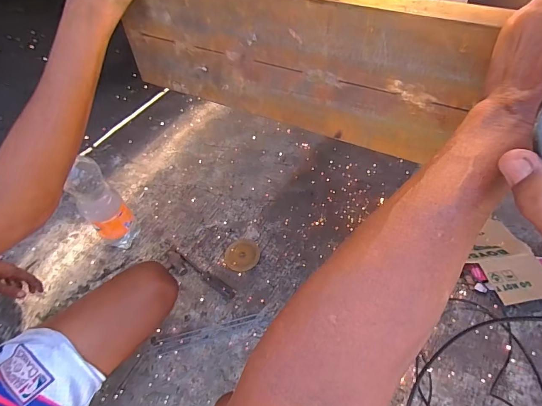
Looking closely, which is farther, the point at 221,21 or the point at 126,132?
the point at 126,132

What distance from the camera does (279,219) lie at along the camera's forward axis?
1010mm

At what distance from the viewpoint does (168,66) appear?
474 mm

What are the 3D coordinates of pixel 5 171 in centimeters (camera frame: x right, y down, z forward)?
(-28.6, -3.3, 37.4)

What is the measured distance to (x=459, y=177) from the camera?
227mm

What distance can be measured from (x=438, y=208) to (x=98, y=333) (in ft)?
1.856

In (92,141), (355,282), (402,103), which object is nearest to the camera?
(355,282)

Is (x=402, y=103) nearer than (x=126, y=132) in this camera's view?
Yes

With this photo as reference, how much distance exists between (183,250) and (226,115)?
60.2cm

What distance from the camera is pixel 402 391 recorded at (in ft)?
2.345

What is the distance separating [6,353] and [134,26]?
0.531m

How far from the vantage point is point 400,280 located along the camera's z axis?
0.201 metres

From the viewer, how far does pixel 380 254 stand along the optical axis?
0.688 ft

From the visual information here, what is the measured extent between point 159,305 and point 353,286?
517 mm

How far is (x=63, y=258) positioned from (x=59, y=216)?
146 mm

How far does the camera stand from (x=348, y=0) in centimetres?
30.1

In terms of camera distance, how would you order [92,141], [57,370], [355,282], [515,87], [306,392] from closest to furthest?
1. [306,392]
2. [355,282]
3. [515,87]
4. [57,370]
5. [92,141]

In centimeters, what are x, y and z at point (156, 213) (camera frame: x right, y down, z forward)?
(-35.4, 3.3, 106.1)

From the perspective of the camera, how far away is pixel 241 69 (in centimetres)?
41.5

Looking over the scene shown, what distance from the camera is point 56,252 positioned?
3.279 ft

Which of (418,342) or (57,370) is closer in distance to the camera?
(418,342)

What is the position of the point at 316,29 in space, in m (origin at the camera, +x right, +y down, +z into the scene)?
(0.045, -0.168, 0.329)

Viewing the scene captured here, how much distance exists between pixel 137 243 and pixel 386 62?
2.898 ft
